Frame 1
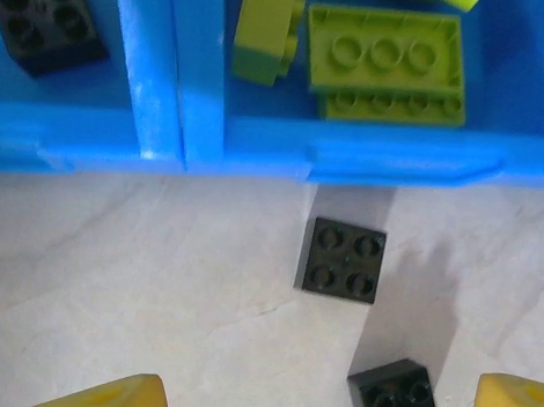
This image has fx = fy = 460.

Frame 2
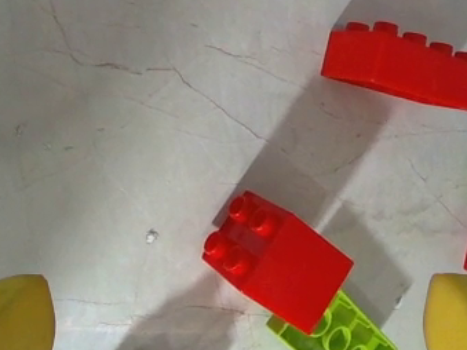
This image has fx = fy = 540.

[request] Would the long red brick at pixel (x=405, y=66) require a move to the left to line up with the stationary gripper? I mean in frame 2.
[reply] Yes.
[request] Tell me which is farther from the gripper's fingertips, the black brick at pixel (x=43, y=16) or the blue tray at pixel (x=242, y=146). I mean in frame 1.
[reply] black brick
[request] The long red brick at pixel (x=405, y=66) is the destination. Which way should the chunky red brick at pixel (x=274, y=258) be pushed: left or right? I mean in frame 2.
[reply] right
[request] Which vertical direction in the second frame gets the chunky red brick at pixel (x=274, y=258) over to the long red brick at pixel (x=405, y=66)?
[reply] up
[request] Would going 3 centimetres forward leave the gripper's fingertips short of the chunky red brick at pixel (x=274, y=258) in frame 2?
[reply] Yes.
